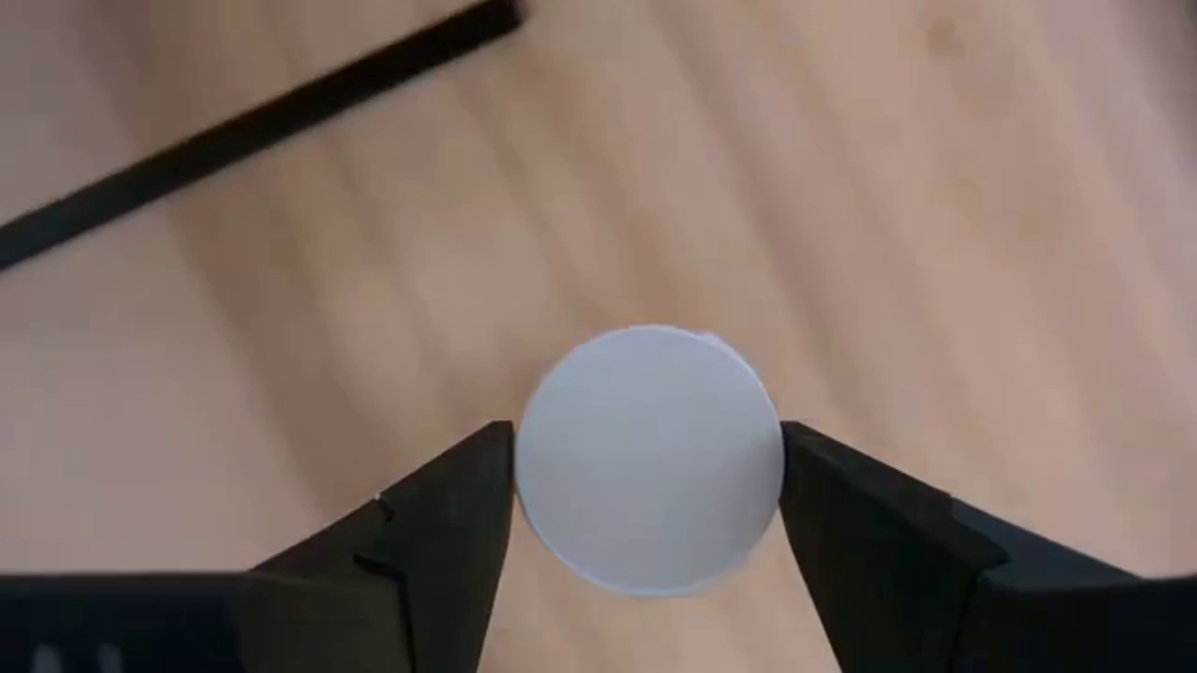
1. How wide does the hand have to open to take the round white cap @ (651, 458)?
43 mm
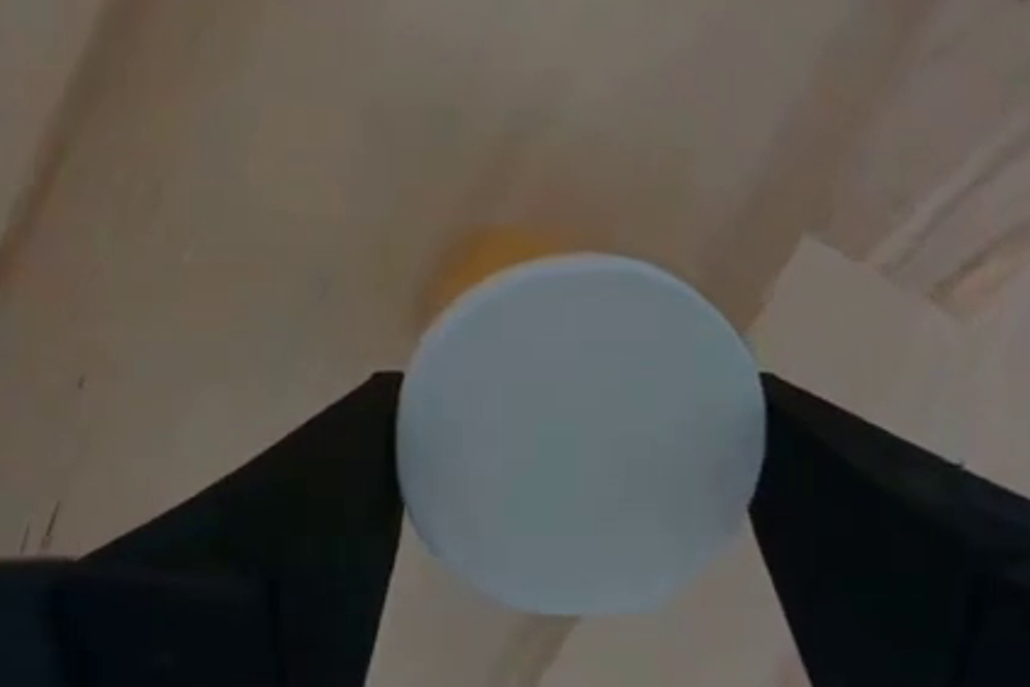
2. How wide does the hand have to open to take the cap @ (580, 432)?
43 mm
